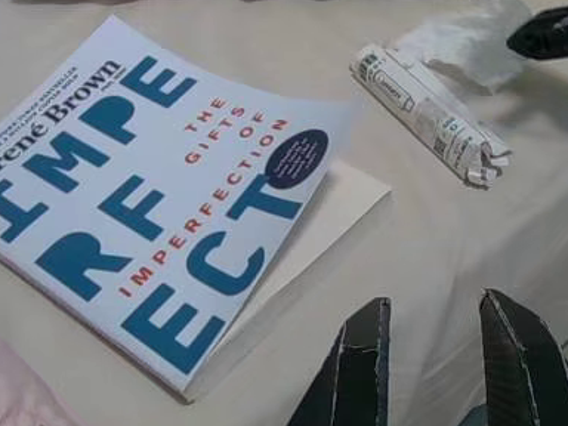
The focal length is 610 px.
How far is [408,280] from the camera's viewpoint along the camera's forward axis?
0.28 meters

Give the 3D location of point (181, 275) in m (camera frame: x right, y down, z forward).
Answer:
(-0.042, 0.026, 0.256)

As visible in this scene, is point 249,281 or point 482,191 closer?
point 249,281

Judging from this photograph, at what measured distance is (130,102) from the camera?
333 mm

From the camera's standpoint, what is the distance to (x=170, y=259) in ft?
0.86

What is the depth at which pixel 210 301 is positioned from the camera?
0.24 metres

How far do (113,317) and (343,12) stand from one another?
12.76 inches

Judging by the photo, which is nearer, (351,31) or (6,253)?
(6,253)

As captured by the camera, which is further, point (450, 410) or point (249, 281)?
point (450, 410)

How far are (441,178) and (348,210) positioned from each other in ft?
0.23

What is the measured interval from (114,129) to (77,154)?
0.02 m

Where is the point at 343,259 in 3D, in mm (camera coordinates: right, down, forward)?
(28, 22, 278)

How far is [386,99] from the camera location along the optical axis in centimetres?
37.6

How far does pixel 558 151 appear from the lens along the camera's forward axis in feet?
1.14

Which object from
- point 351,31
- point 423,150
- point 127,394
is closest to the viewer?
point 127,394

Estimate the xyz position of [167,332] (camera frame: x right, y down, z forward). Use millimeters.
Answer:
(-45, 47, 242)

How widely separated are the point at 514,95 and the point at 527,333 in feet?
1.08

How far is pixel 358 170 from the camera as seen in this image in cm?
30.9

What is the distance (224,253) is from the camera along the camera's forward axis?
0.26 meters

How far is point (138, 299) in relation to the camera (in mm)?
254

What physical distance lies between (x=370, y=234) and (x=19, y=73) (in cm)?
25.9

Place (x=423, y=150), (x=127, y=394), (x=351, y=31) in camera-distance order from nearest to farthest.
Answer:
(x=127, y=394) < (x=423, y=150) < (x=351, y=31)

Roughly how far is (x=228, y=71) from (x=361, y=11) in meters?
0.14
